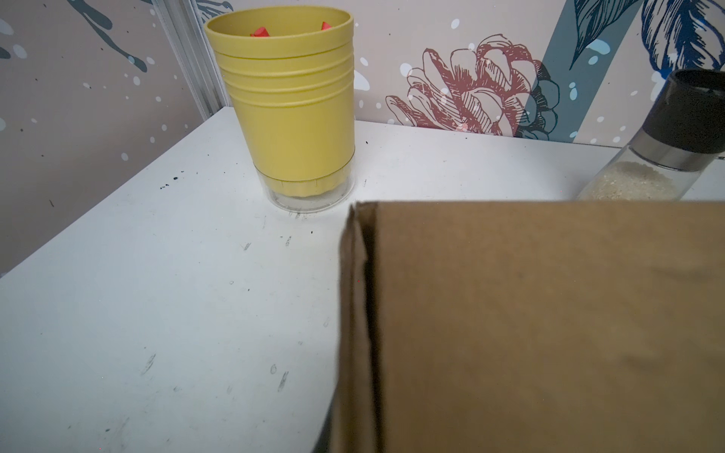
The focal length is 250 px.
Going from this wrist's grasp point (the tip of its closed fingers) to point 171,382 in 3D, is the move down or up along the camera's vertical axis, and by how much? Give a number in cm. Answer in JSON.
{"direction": "down", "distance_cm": 5.3}

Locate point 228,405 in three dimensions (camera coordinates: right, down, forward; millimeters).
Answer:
(-86, 112, 166)

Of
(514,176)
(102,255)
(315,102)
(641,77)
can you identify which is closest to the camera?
(315,102)

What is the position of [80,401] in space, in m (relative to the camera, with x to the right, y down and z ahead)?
(-0.185, 0.112, 0.168)

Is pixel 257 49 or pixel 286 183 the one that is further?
pixel 286 183

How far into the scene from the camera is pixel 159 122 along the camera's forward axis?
41.9 centimetres

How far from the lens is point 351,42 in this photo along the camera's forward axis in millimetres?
204

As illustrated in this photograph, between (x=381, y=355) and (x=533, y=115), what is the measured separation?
0.440m

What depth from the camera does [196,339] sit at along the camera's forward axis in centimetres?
19.3

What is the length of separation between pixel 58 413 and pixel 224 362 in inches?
3.98

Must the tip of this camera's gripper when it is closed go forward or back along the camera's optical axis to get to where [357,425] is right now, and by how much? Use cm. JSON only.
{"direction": "back", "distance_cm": 2.7}

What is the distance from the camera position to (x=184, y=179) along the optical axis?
32.5cm

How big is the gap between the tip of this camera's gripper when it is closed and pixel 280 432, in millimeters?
105

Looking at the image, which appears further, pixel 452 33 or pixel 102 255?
pixel 452 33

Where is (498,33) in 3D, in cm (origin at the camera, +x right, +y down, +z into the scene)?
(19.1, -24.3, 35.2)

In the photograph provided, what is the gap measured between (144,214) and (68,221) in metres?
0.136

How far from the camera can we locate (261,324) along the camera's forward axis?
20.1 centimetres

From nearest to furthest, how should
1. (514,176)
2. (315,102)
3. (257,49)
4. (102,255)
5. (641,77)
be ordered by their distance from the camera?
(257,49) < (315,102) < (102,255) < (514,176) < (641,77)

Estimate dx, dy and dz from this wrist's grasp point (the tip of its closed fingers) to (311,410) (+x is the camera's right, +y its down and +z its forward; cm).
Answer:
(-3.1, 6.3, 6.9)

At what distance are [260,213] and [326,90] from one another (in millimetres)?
148

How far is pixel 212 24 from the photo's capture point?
0.201 m

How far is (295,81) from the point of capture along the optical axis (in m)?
0.185

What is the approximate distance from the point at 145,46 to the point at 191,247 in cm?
33.6

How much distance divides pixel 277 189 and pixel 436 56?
0.310 metres

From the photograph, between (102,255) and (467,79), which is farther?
(467,79)

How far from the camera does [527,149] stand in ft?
1.191

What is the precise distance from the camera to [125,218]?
28.1cm
